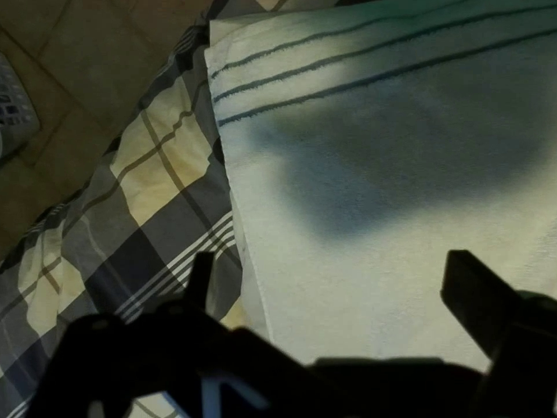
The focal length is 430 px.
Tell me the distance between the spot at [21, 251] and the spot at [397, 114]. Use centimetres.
67.1cm

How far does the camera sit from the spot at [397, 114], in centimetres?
35.4cm

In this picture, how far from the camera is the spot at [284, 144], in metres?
0.390m

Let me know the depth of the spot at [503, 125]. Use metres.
0.331m

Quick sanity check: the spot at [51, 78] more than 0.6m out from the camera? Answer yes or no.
Yes

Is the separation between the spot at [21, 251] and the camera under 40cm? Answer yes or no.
No

